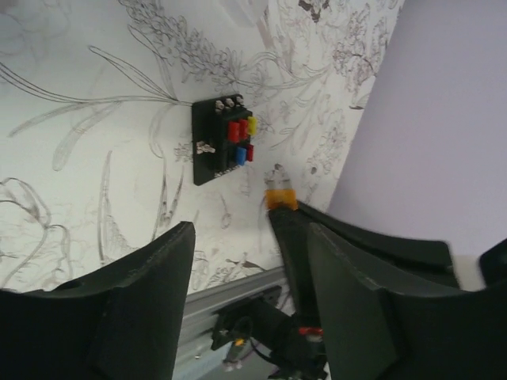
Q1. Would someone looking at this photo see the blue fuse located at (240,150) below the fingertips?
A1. no

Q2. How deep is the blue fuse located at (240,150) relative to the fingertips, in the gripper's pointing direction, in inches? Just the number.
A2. 6.2

